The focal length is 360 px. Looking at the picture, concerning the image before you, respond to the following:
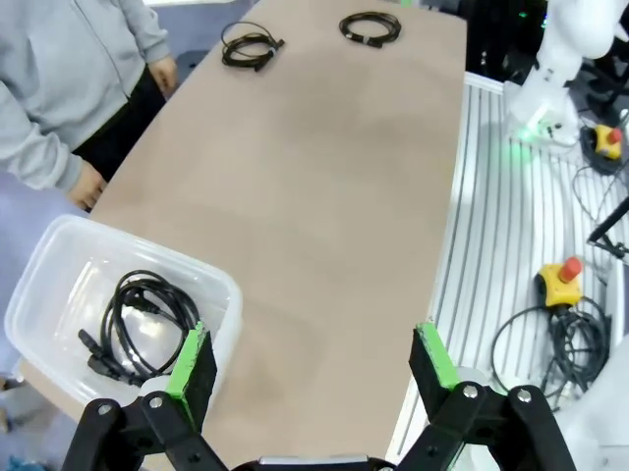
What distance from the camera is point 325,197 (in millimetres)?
556

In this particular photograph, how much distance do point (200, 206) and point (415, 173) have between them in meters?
0.357

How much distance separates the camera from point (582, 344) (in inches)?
21.92

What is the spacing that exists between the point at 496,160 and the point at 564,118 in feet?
0.817

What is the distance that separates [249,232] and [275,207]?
0.057 metres

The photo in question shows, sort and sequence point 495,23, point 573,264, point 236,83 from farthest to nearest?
point 495,23 > point 236,83 > point 573,264

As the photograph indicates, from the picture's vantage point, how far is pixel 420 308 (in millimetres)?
471

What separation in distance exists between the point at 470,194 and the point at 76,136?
0.871 m

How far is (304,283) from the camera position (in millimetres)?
497

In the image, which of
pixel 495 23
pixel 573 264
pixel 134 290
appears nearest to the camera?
pixel 134 290

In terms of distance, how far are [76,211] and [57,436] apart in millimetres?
1174

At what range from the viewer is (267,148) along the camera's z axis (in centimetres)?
60.7

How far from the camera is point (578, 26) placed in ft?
1.531

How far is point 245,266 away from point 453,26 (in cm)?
82.6

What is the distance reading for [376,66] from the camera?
702 mm

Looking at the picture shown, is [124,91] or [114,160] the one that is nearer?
[124,91]

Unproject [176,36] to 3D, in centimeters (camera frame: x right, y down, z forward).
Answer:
(-100.6, -152.8, 220.6)

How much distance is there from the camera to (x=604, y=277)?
2.024 ft

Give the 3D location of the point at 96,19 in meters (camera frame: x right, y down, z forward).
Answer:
(-0.451, -0.469, 0.542)

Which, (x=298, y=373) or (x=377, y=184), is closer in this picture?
(x=298, y=373)

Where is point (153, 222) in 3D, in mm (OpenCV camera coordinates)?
(-263, -34, 553)

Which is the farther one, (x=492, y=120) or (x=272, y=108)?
(x=492, y=120)

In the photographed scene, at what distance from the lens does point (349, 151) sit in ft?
1.954
